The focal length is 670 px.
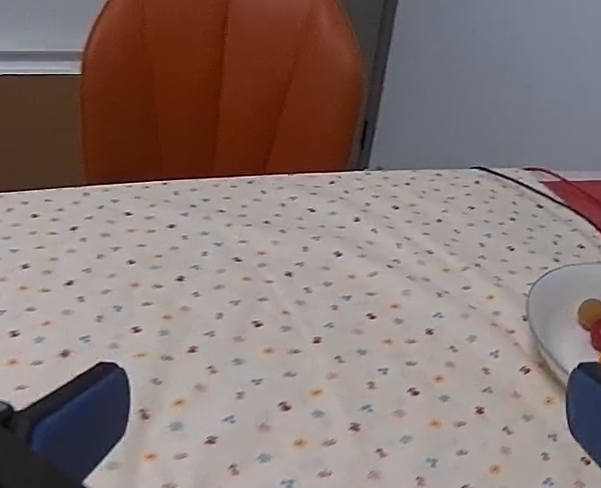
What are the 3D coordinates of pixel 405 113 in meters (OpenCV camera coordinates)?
(0.336, -0.420, 2.094)

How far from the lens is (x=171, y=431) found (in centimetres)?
38.5

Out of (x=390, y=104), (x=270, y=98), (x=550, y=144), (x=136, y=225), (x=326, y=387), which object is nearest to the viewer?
(x=326, y=387)

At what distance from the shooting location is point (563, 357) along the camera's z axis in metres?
0.473

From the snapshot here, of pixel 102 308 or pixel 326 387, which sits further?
pixel 102 308

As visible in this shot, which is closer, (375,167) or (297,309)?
(297,309)

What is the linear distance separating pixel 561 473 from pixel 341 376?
0.162 m

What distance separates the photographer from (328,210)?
657mm

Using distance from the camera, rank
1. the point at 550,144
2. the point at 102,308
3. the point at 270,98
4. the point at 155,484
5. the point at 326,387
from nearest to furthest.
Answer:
the point at 155,484
the point at 326,387
the point at 102,308
the point at 270,98
the point at 550,144

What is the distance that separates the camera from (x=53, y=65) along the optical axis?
178.7 centimetres

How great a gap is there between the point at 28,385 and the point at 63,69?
1579mm

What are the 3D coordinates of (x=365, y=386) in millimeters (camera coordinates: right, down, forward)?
(43, 97, 441)

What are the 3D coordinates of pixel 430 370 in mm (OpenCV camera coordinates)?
(92, 91, 463)

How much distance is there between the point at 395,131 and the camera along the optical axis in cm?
217.3

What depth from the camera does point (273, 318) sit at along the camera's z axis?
0.497 meters

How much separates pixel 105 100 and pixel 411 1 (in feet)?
4.283

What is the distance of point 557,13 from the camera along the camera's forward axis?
1.381 metres

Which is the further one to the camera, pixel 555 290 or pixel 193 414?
pixel 555 290

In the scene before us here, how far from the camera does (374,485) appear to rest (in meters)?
0.365

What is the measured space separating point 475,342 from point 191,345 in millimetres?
214

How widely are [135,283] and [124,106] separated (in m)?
0.630

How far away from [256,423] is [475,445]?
0.457ft

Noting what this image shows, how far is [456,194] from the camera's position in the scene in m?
0.727
